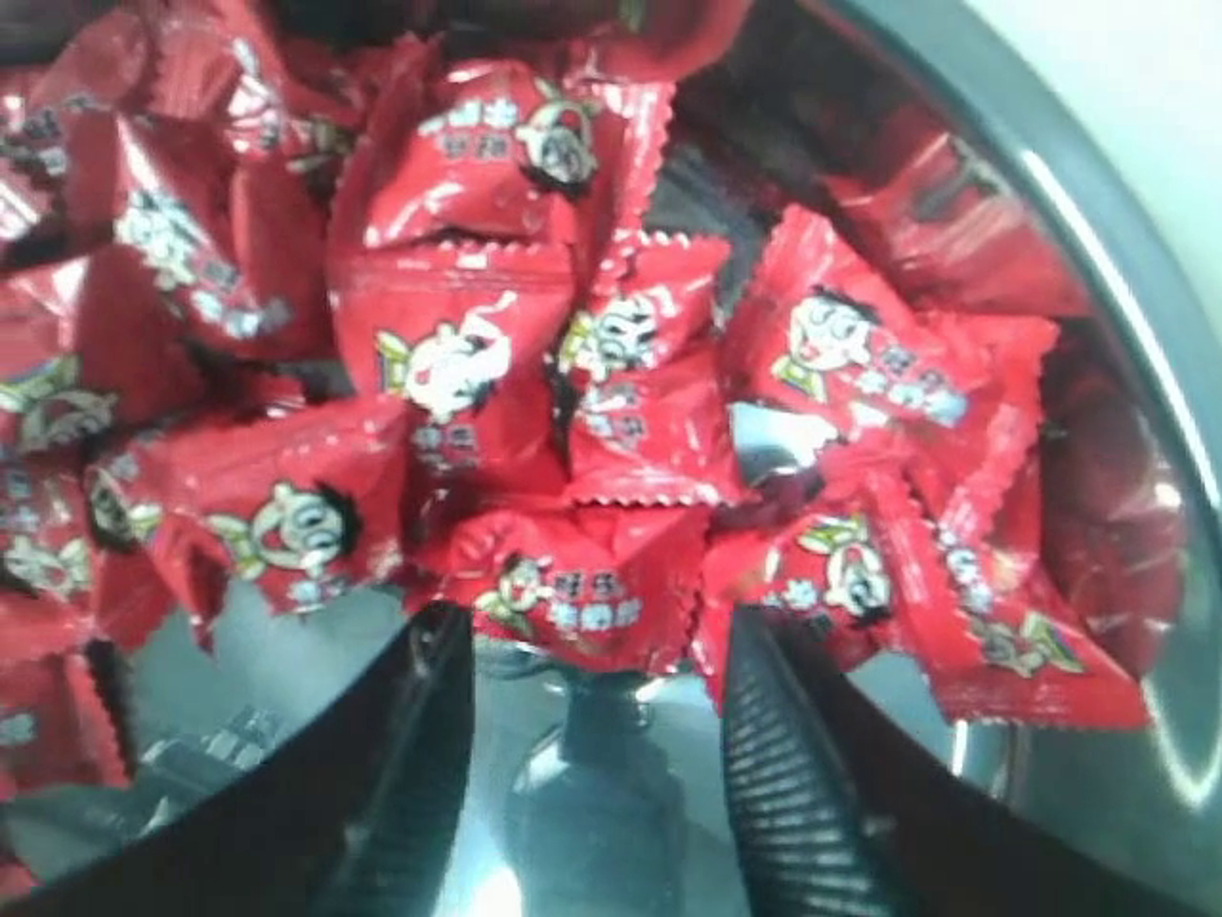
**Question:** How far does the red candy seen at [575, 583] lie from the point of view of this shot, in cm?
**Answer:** 11.8 centimeters.

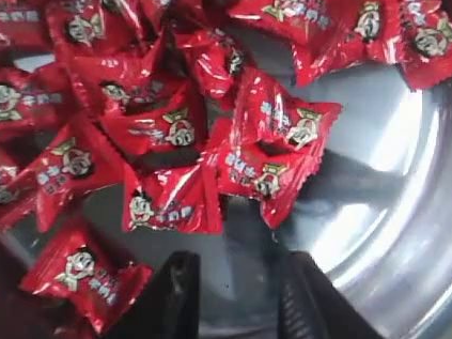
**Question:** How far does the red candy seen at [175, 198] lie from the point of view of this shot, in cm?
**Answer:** 19.3 centimeters.

